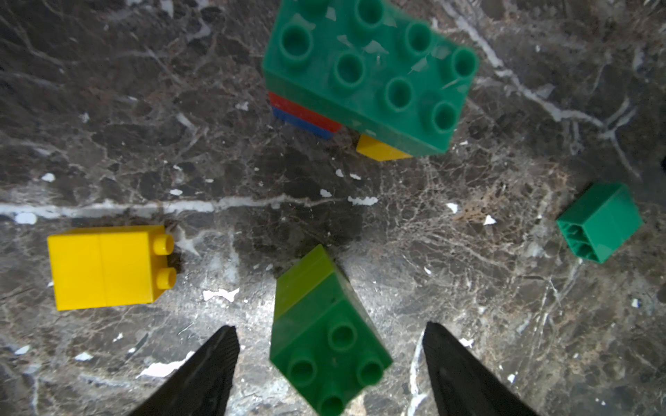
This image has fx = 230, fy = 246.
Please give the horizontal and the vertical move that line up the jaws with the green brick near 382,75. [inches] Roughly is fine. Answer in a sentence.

Slide 1 inch right and 3 inches up.

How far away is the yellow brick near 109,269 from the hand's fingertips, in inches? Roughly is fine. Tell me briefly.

Something like 4 inches.

